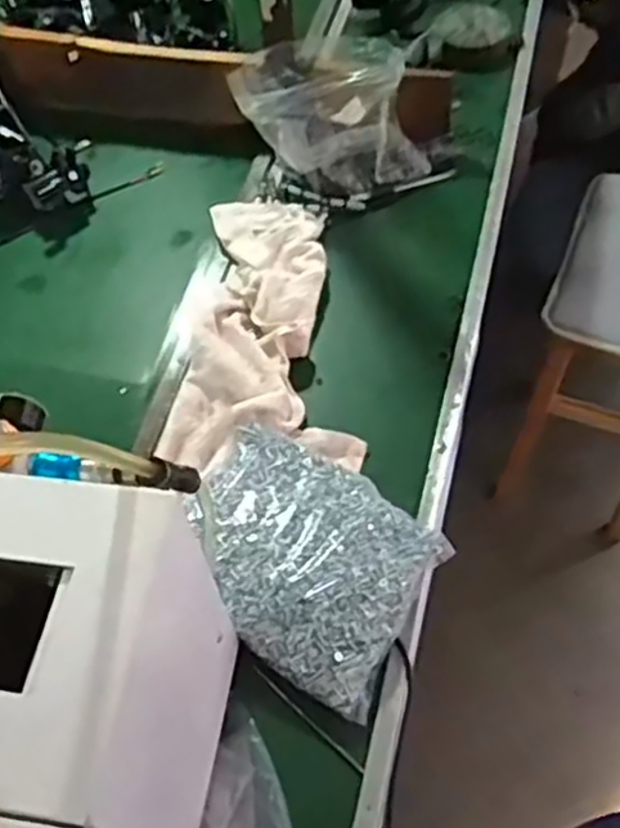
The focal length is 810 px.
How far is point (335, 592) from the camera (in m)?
0.690
